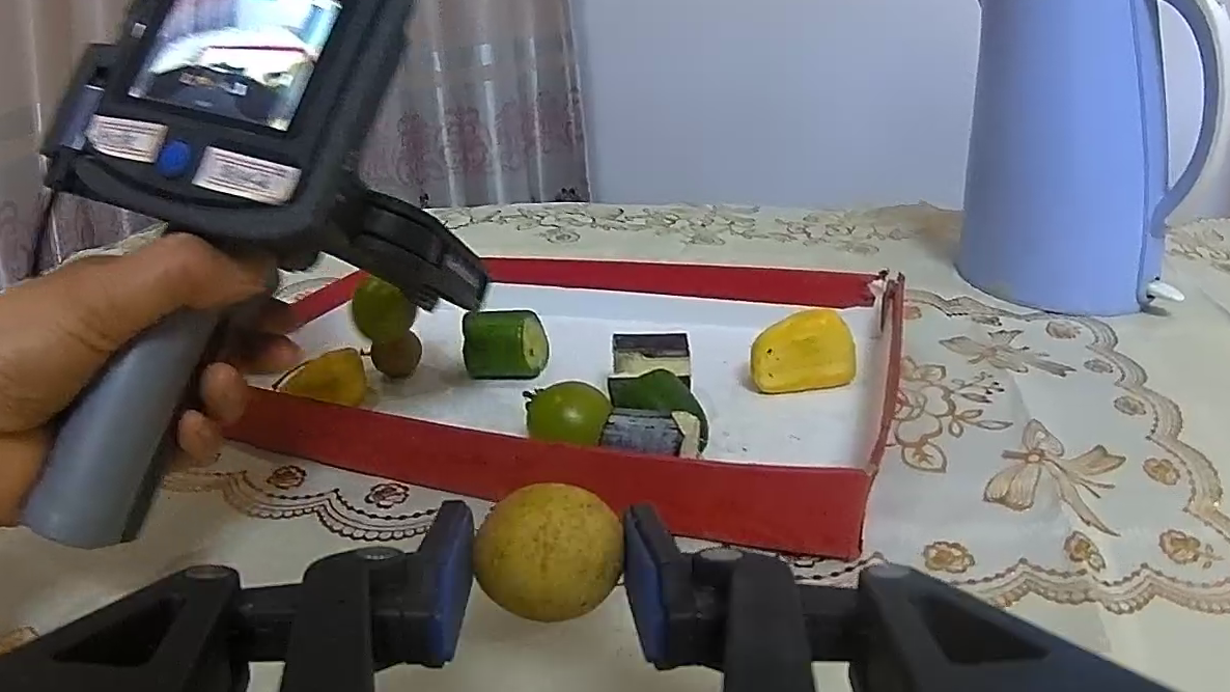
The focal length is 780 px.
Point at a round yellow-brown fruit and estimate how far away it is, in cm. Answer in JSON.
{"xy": [550, 546], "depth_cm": 12.4}
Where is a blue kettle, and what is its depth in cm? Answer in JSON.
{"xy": [1068, 199], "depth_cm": 39.1}
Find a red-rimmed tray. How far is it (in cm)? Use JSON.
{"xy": [775, 486], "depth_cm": 23.2}
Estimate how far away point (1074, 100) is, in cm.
37.2
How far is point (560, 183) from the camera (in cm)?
152.4
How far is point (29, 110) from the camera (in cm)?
81.4
